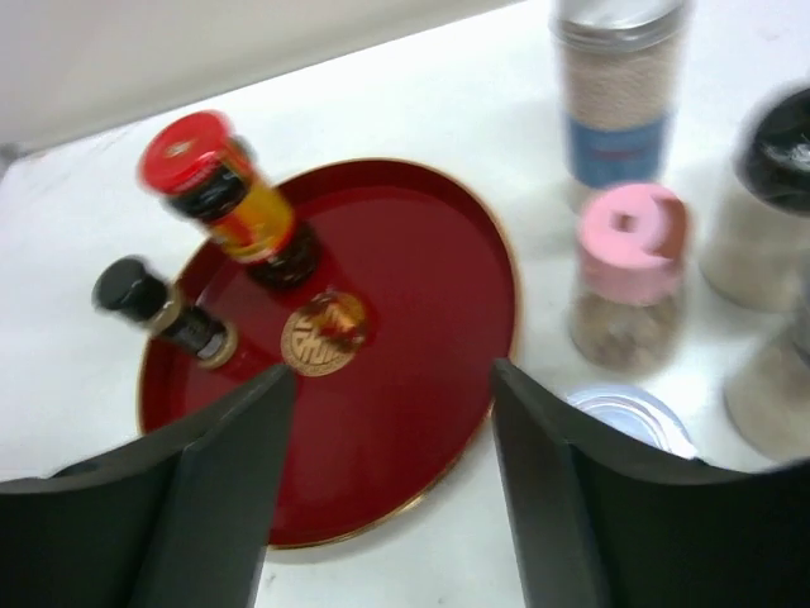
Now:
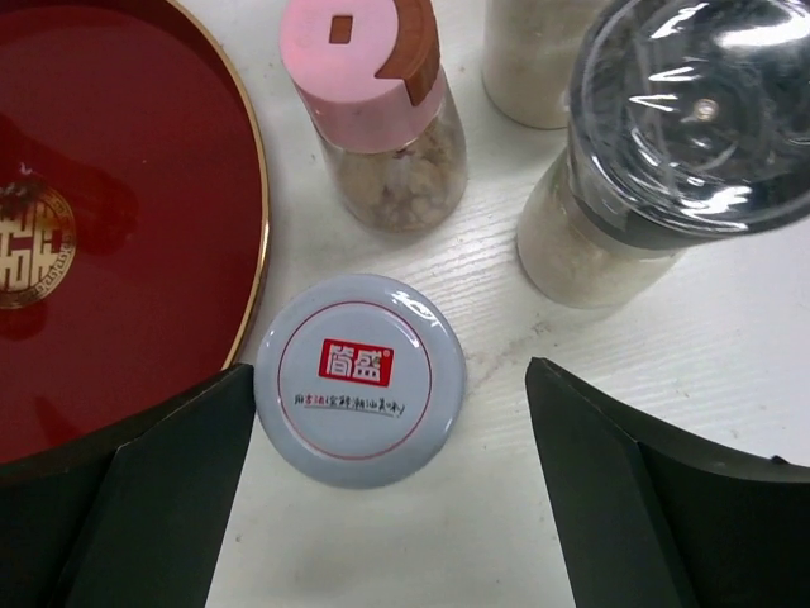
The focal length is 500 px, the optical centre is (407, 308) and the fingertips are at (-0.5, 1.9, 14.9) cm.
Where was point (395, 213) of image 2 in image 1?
[619, 355]
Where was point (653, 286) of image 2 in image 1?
out of view
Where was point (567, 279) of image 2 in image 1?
[782, 430]
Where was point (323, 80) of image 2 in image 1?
[609, 251]
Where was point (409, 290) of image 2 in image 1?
[658, 403]
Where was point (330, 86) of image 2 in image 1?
[613, 256]
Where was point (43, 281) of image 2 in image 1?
[334, 360]
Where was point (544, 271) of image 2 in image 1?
[757, 420]
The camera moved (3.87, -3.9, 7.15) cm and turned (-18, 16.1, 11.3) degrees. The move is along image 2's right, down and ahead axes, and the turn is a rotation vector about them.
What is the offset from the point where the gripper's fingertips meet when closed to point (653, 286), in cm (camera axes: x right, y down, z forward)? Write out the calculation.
In image 1: out of view, so can't triangulate
Estimated depth ≈ 22.6 cm
Right of the camera ≈ 11.3 cm
Down from the camera ≈ -1.0 cm
Offset = (right, down, depth) - fingertips = (11.3, -1.0, 22.6) - (-0.5, 1.9, 14.9) = (11.8, -2.9, 7.7) cm
Is that point where the fingertips would close? no
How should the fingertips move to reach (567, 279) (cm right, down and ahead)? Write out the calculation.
In image 1: (782, 430)
Lens distortion: small
Without the rotation = (782, 430) rotated by (18, -16.1, -11.3) degrees = (595, 213)
Shift in y = 213 - 279 = -66 px
Pixels from centre = 213 - 308 = -95 px
Depth = (focal length × move down - pixels from centre × move ahead) / shift = (500 × (-3.9) - (-95) × 7.15) / (-66) = (-1950 - (-679.25)) / (-66) = -1270.75 / (-66) = 19.3 cm
Right of the camera = (x - centre x) × depth / focal length = (567 - 407) × 19.3 / 500 = 6.2 cm
Down from the camera = (y - centre y) × depth / focal length = (279 - 308) × 19.3 / 500 = -1.1 cm
Offset = (right, down, depth) - fingertips = (6.2, -1.1, 19.3) - (-0.5, 1.9, 14.9) = (6.7, -3.0, 4.4) cm
Is that point where the fingertips would close? no
